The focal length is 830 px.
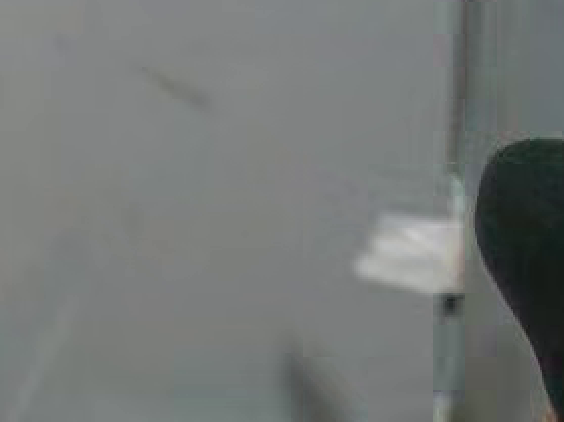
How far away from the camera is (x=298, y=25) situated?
0.25m

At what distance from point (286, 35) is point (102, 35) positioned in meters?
0.07

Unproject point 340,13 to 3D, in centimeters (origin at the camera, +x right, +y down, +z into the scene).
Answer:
(1.7, -5.9, 24.6)

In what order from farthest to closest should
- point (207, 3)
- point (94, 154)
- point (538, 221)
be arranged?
point (94, 154) > point (207, 3) > point (538, 221)

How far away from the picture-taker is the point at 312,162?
0.29 metres

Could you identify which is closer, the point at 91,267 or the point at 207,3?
the point at 207,3

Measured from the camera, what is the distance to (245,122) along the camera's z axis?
28.7 centimetres

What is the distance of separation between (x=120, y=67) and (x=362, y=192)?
0.315 ft

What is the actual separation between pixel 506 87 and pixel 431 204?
5.4cm

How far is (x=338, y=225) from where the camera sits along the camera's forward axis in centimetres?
30.8

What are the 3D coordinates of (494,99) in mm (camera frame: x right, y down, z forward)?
(63, -34, 255)

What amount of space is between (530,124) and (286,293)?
13.0cm

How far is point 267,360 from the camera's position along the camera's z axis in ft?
1.26

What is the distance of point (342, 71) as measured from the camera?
0.26 m

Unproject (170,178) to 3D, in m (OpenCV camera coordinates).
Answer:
(-0.044, -0.013, 0.321)

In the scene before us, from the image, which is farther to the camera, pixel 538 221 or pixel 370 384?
pixel 370 384

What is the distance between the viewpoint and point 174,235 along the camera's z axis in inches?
13.54

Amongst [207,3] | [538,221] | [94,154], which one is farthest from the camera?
[94,154]

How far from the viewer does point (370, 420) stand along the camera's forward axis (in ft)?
1.29

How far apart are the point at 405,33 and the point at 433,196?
64 mm

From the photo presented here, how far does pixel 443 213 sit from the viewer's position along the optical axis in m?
0.29
